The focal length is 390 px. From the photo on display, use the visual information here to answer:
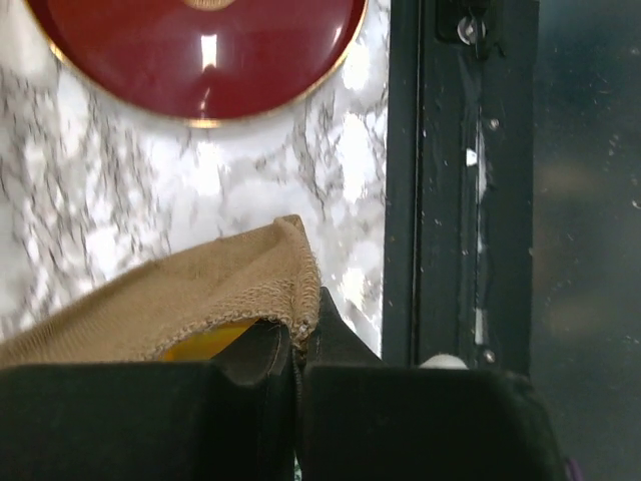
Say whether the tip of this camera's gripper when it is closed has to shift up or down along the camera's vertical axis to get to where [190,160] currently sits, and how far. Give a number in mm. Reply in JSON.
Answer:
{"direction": "up", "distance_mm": 96}

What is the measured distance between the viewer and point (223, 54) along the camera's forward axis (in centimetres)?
36.0

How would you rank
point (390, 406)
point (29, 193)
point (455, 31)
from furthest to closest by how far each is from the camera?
point (455, 31), point (29, 193), point (390, 406)

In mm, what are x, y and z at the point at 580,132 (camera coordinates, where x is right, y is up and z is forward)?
(278, 122, 419)

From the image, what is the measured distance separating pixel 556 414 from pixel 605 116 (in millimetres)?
326

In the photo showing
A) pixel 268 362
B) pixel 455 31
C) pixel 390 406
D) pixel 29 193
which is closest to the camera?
pixel 390 406

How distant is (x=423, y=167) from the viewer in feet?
1.305

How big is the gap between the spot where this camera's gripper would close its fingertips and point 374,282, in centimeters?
24.5

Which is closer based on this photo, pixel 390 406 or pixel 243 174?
pixel 390 406

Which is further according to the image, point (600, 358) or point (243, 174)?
point (600, 358)

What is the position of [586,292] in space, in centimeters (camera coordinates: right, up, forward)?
(28.5, -5.1, 41.9)

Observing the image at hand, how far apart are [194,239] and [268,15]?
0.222 metres

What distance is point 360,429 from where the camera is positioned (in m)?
0.030

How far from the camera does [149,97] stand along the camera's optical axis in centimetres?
34.8

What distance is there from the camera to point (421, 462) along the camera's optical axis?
0.095 feet

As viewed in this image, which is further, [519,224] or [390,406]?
[519,224]

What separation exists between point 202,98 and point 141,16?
0.091 meters

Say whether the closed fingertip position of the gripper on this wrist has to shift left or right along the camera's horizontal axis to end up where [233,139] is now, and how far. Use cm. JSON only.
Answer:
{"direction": "left", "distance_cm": 7.7}

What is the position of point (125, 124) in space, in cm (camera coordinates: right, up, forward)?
(-17.8, 10.9, 35.1)

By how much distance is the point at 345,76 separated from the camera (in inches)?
15.08

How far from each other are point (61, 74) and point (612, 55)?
0.558m

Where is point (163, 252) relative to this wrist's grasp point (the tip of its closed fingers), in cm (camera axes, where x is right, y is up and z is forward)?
(-13.9, 1.3, 20.6)

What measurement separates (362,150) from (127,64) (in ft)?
0.744

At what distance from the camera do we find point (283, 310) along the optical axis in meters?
0.116

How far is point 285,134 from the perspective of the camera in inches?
14.72

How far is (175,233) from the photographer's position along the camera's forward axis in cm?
35.7

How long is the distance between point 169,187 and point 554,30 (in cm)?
43.1
